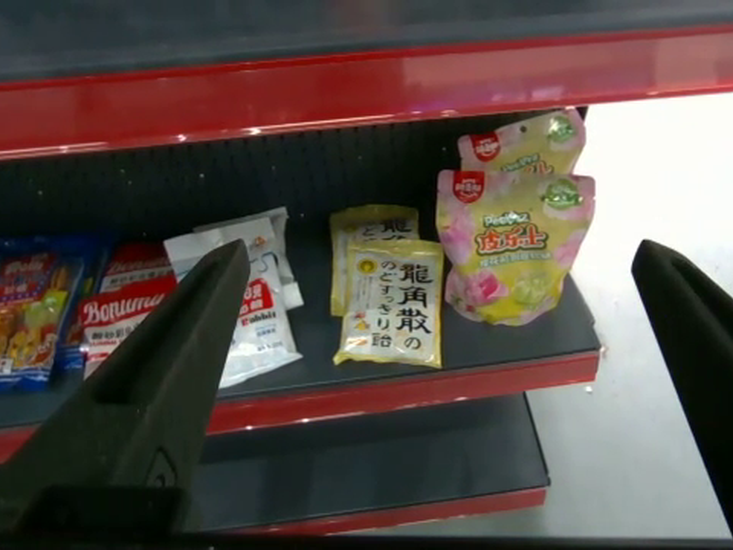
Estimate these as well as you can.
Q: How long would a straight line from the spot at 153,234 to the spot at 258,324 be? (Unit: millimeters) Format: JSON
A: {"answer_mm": 278}
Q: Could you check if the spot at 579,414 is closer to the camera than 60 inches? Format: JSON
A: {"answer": true}
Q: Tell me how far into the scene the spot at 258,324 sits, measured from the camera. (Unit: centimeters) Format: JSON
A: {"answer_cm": 63.8}
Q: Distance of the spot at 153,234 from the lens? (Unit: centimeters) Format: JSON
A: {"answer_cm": 79.6}
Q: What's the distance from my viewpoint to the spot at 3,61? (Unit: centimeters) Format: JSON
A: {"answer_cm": 29.7}
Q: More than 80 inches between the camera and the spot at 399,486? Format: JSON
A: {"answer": false}
